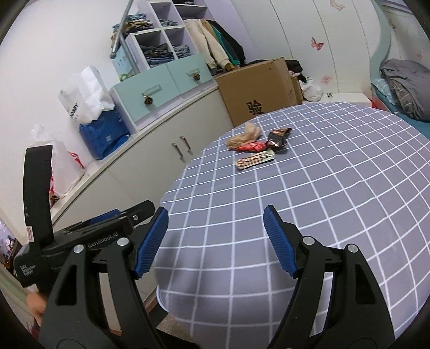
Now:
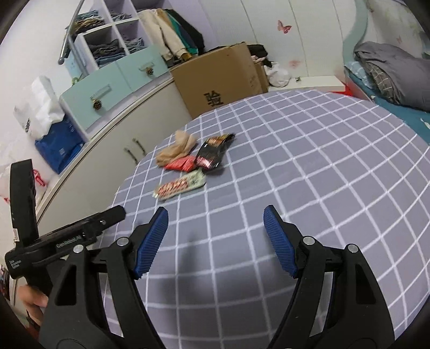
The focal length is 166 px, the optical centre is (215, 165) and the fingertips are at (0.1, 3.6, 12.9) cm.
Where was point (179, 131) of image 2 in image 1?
[249, 123]
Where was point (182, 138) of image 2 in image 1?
[252, 128]
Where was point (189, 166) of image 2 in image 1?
[260, 147]
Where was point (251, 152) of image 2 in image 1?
[305, 141]
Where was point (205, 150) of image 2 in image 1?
[272, 137]
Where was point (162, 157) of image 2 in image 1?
[235, 141]
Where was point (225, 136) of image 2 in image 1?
[284, 129]
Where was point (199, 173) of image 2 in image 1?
[269, 151]
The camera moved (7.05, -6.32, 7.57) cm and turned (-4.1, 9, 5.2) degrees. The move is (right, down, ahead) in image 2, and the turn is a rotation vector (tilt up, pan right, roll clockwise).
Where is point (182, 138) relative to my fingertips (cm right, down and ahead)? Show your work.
In image 1: (252, 128)
Lens distortion: small
Corrected for the turn = (252, 128) rotated by (4.1, -9, -5.2) degrees = (222, 114)
Shift in x = 222 - 182 = 40 px
Pixels from centre = 222 - 215 = 7 px
Depth = (focal length × move right - pixels from centre × move ahead) / shift = (166 × 7.05 - 7 × 7.57) / 40 = (1170.3 - 52.99) / 40 = 1117.31 / 40 = 27.9 cm
Right of the camera ≈ -5.8 cm
Down from the camera ≈ -4.7 cm
Offset = (right, down, depth) - fingertips = (-5.8, -4.7, 27.9) - (0.1, 3.6, 12.9) = (-5.9, -8.3, 15.0) cm
Is that point where the fingertips would close? no
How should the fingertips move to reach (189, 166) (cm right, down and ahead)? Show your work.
In image 1: (260, 147)
Lens distortion: small
Corrected for the turn = (260, 147) rotated by (4.1, -9, -5.2) degrees = (231, 133)
Shift in x = 231 - 189 = 42 px
Pixels from centre = 231 - 215 = 16 px
Depth = (focal length × move right - pixels from centre × move ahead) / shift = (166 × 7.05 - 16 × 7.57) / 42 = (1170.3 - 121.12) / 42 = 1049.18 / 42 = 25.0 cm
Right of the camera ≈ -4.1 cm
Down from the camera ≈ 0.1 cm
Offset = (right, down, depth) - fingertips = (-4.1, 0.1, 25.0) - (0.1, 3.6, 12.9) = (-4.2, -3.5, 12.1) cm
Is that point where the fingertips would close? no
